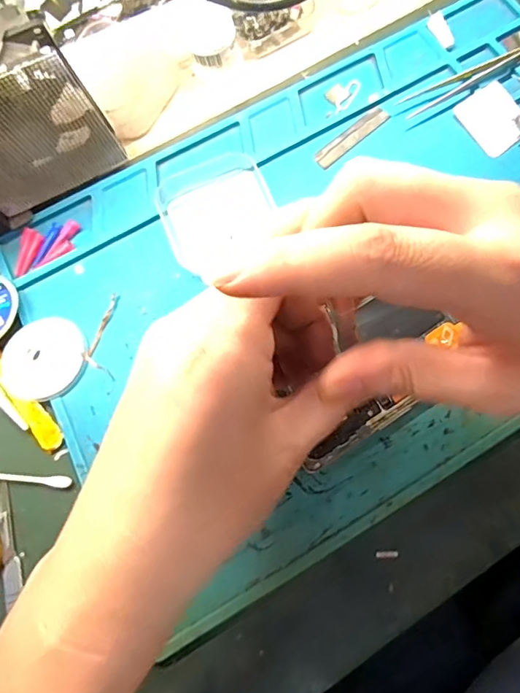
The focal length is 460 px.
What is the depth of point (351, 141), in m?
0.291
